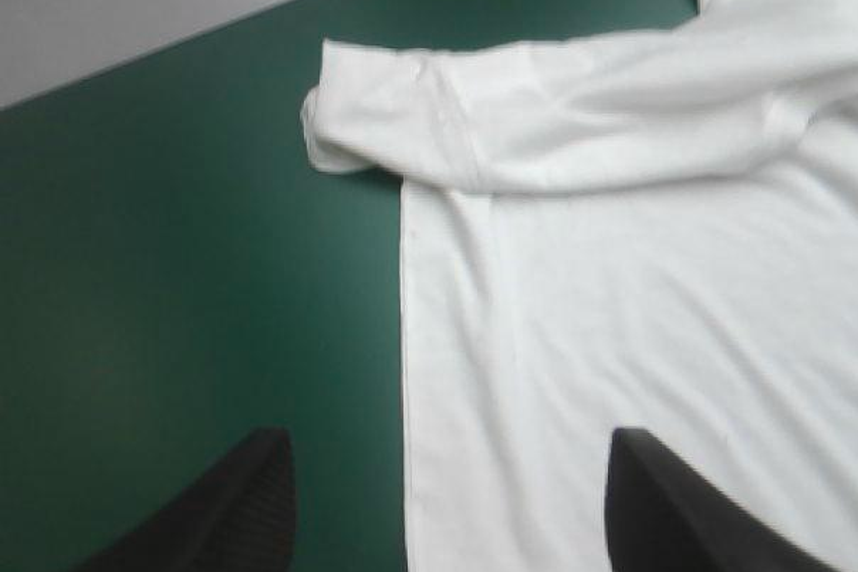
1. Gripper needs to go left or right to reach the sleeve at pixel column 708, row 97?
right
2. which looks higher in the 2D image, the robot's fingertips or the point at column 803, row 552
the robot's fingertips
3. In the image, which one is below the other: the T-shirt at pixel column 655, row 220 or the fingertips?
the fingertips
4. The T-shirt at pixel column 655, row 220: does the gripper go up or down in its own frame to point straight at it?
down
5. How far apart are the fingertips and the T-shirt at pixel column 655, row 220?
0.384 meters
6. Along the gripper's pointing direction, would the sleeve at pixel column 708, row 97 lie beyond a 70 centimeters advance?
no
